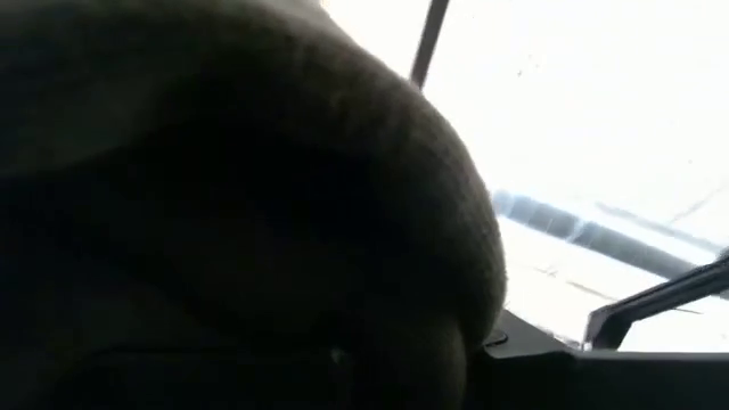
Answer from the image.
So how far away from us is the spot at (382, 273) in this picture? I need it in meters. Close to 0.068 meters.
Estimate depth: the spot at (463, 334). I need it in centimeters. Approximately 6.6 centimeters.
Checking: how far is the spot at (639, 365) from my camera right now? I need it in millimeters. Maybe 34 millimeters.
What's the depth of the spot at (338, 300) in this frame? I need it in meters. 0.068 meters.
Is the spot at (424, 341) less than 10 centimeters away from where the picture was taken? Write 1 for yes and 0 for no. 1
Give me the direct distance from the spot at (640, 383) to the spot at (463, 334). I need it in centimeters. Best guess: 3.3 centimeters.
